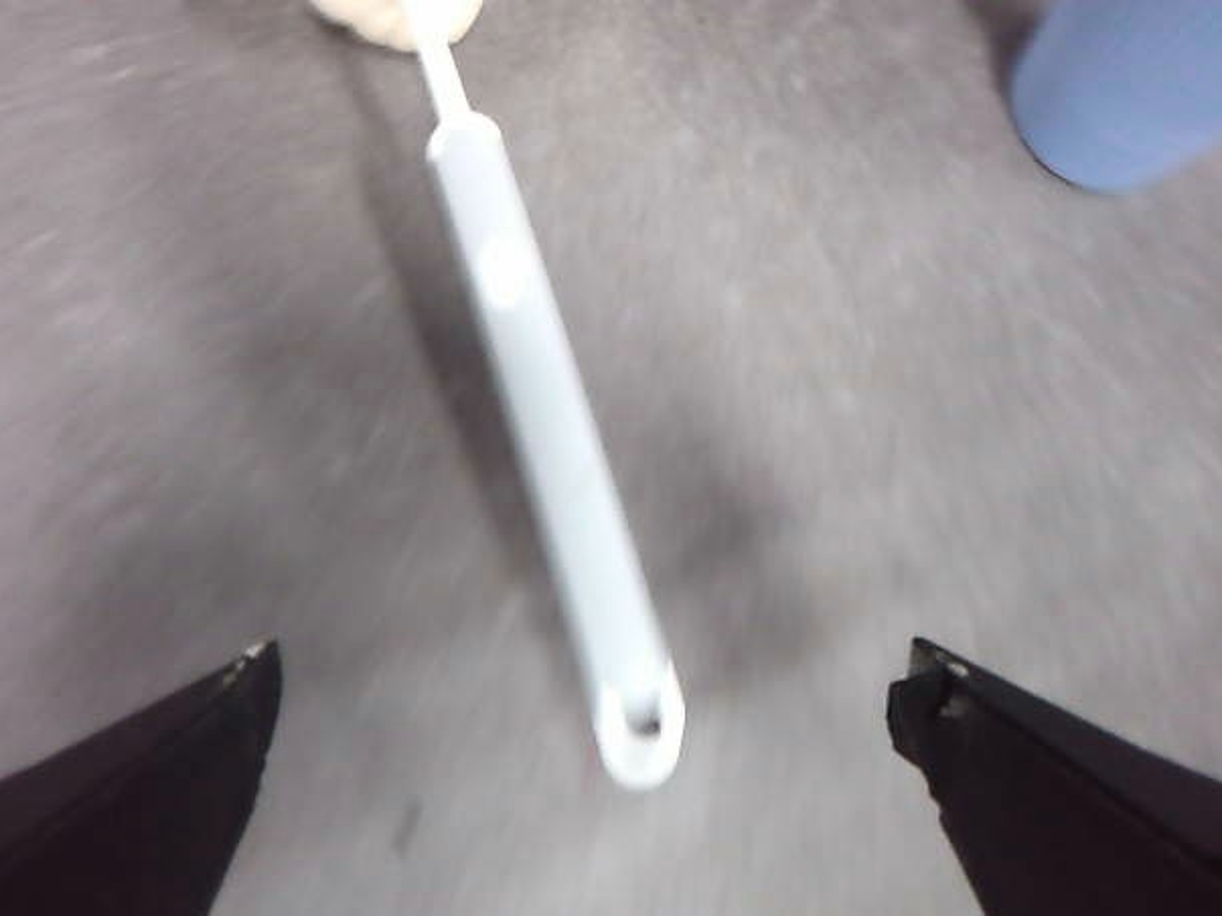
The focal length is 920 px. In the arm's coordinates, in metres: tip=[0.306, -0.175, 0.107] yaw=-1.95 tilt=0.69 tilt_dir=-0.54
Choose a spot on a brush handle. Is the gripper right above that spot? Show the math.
Brush handle: pixel (635, 700)
Spot straight below the gripper: (547, 723)
Gap right in the image ≈ 0.021 m
Gap up in the image ≈ 0.005 m
Image right, in the arm's axes = (cos(yaw), sin(yaw)) = (cos(-1.95), sin(-1.95)) = (-0.370, -0.929)
Image up, in the arm's axes = (-sin(yaw), cos(yaw)) = (0.929, -0.370)
Move = gap right × image right + gap up × image up = 0.021 × (-0.370, -0.929) + 0.005 × (0.929, -0.370) = (-0.003, -0.021) m
New position = tip + move = (0.306, -0.175) + (-0.003, -0.021) = (0.303, -0.196) m
Length of the move = √((-0.003)² + (-0.021)²) = 0.021 m
Lined up (within 0.02 m)? 0.021 ≥ 0.02, so no
